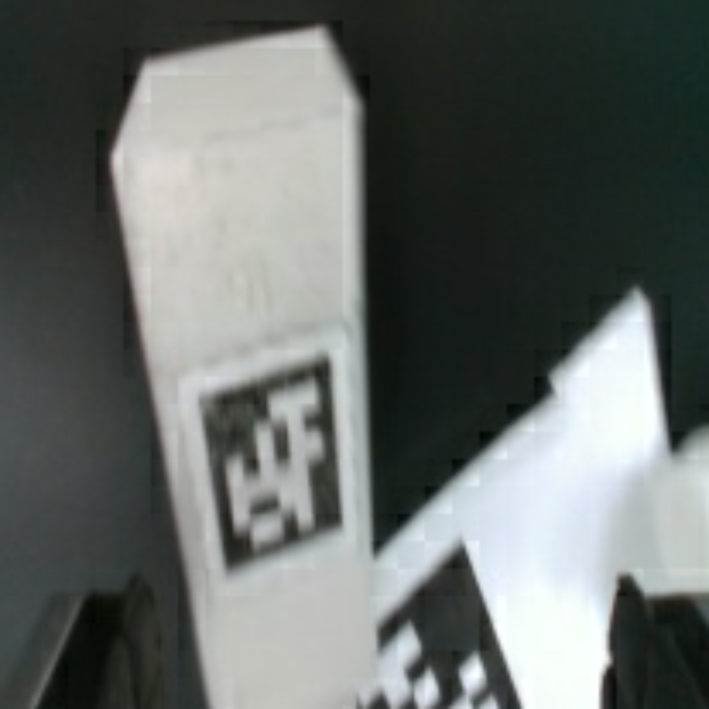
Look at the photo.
how far away is the leg at pixel [251, 309] from the camera in this shot
=> Roughly 0.077 m.
Tell me the distance between the leg at pixel [251, 309] and point [162, 631].
=> Roughly 0.070 m.
please estimate depth for point [162, 631]
=> Roughly 0.127 m.
Let me know how far beyond point [597, 200] point [433, 649] sits along the viewing direction.
=> Roughly 0.028 m.
Estimate depth: point [347, 66].
=> Roughly 0.099 m.
distance from camera to point [491, 186]?
=> Roughly 0.112 m.
0.08 m — is point [560, 183] closer than that to the camera?
=> Nope.
